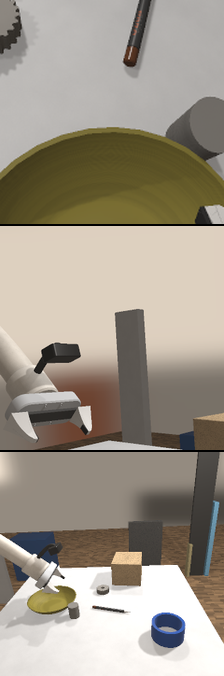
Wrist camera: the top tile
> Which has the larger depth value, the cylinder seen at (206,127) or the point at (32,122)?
The point at (32,122).
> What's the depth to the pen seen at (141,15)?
23.7 cm.
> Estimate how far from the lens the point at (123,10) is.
24.9 cm.
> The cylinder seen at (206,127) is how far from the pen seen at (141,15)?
11.2 cm.
